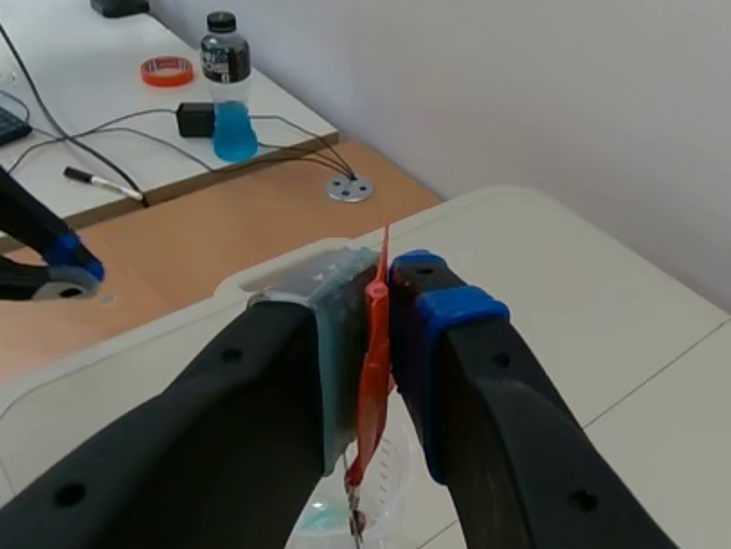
Between the thin orange handle at x=377, y=364 and point x=117, y=384, the one that comes first in depth is the thin orange handle at x=377, y=364.
Taking depth into account, point x=117, y=384 and point x=211, y=4 are 120 centimeters apart.
Point x=8, y=31 sits 152 centimeters from the camera.
In the depth comparison of point x=211, y=4 and point x=404, y=294, the closer one is point x=404, y=294.
